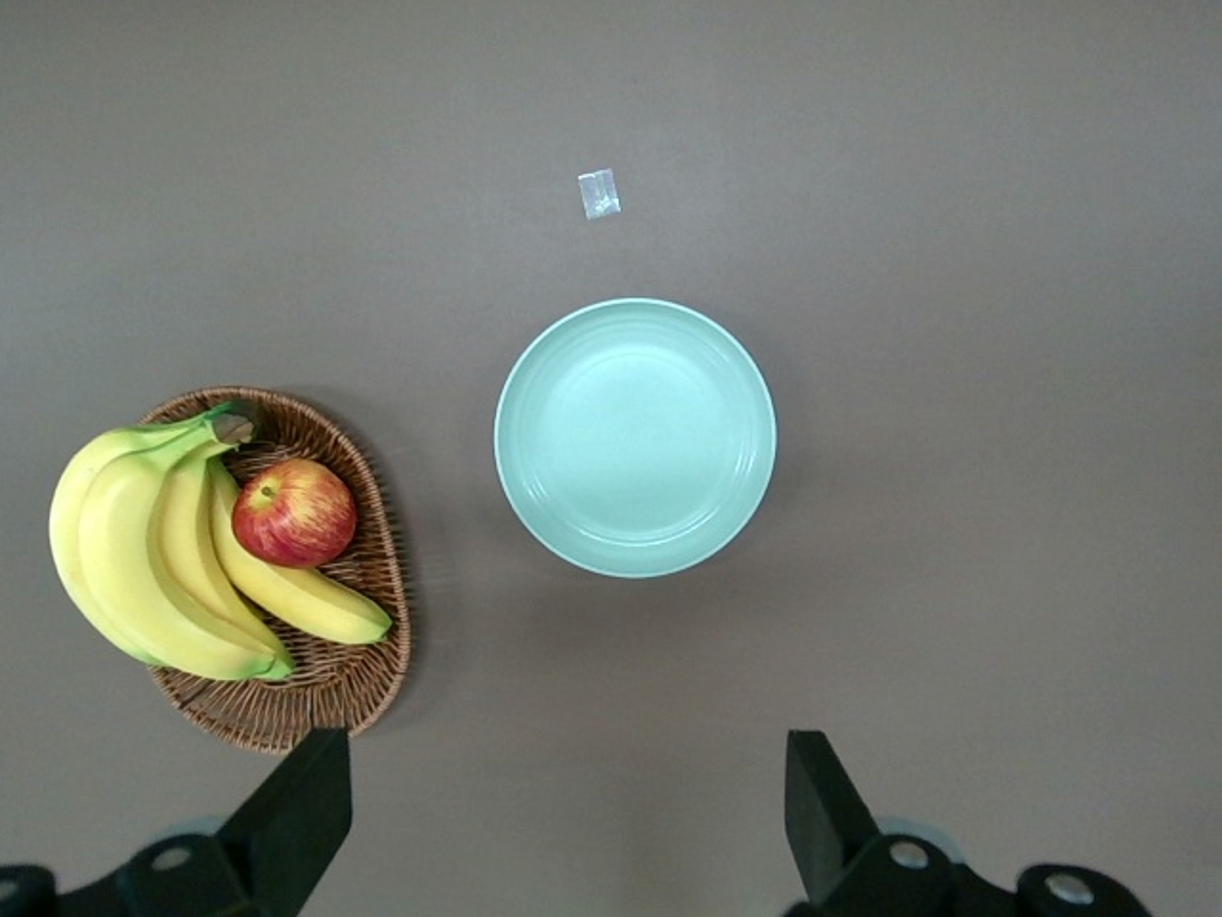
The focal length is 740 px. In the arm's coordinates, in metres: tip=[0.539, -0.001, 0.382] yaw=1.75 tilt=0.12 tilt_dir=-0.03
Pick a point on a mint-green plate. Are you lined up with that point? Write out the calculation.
Mint-green plate: pixel (634, 438)
Spot straight below the gripper: (615, 444)
Gap right in the picture ≈ 0.014 m
Gap up in the picture ≈ 0.004 m
Picture right, in the arm's axes = (cos(yaw), sin(yaw)) = (cos(1.75), sin(1.75)) = (-0.178, 0.984)
Picture up, in the arm's axes = (-sin(yaw), cos(yaw)) = (-0.984, -0.178)
Move = gap right × picture right + gap up × picture up = 0.014 × (-0.178, 0.984) + 0.004 × (-0.984, -0.178) = (-0.006, 0.013) m
Goal = tip + move = (0.539, -0.001) + (-0.006, 0.013) = (0.533, 0.012) m
Distance to move = √((-0.006)² + 0.013²) = 0.014 m
Lined up (within 0.02 m)? 0.014 < 0.02, so yes
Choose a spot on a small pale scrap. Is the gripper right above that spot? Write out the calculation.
Small pale scrap: pixel (600, 195)
Spot straight below the gripper: (615, 444)
Gap right in the picture ≈ -0.007 m
Gap up in the picture ≈ 0.172 m
Picture right, in the arm's axes = (cos(yaw), sin(yaw)) = (cos(1.75), sin(1.75)) = (-0.178, 0.984)
Picture up, in the arm's axes = (-sin(yaw), cos(yaw)) = (-0.984, -0.178)
Move = gap right × picture right + gap up × picture up = -0.007 × (-0.178, 0.984) + 0.172 × (-0.984, -0.178) = (-0.168, -0.038) m
Goal = tip + move = (0.539, -0.001) + (-0.168, -0.038) = (0.371, -0.039) m
Distance to move = √((-0.168)² + (-0.038)²) = 0.172 m
Lined up (within 0.02 m)? 0.172 ≥ 0.02, so no
